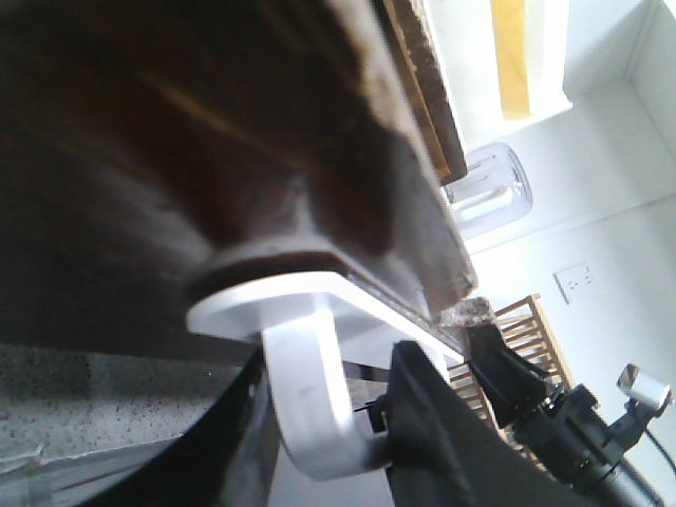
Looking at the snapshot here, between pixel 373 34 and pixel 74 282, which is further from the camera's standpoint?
pixel 74 282

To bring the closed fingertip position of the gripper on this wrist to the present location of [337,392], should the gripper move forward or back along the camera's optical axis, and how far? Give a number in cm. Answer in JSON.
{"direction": "back", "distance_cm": 1.9}

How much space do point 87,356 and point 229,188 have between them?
0.721ft

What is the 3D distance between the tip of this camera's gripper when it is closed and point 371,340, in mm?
24

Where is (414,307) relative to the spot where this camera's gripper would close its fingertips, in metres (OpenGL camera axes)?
(0.021, 0.013, -0.024)

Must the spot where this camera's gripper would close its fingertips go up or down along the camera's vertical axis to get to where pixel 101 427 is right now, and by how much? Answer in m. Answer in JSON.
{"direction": "down", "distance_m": 0.056}

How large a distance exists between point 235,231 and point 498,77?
27.2 cm

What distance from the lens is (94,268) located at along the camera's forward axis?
0.239 ft

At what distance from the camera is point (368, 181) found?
2.89 inches

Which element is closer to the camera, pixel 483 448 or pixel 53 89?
pixel 53 89

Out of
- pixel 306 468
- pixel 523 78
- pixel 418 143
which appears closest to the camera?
pixel 418 143

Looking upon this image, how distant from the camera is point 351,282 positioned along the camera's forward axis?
0.099 m

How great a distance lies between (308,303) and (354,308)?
1.5 centimetres

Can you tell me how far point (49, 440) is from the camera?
0.704 feet

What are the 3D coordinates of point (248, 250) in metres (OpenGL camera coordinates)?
(-0.014, -0.003, -0.080)

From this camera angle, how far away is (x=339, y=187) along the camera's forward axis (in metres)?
0.073

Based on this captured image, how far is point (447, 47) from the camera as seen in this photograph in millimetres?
268

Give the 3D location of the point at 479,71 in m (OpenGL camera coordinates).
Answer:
(0.079, 0.090, -0.293)

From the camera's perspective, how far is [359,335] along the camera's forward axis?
12.8cm

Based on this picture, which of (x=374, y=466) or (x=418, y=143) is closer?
(x=418, y=143)

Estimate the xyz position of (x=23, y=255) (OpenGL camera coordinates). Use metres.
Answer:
(-0.039, -0.003, -0.065)

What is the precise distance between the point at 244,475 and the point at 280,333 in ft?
0.110

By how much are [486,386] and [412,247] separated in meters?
0.383

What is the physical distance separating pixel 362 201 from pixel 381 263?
0.090ft

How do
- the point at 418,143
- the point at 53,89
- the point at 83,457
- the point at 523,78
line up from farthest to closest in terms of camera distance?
the point at 523,78
the point at 83,457
the point at 418,143
the point at 53,89

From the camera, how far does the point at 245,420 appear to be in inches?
3.15

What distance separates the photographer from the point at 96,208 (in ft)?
0.199
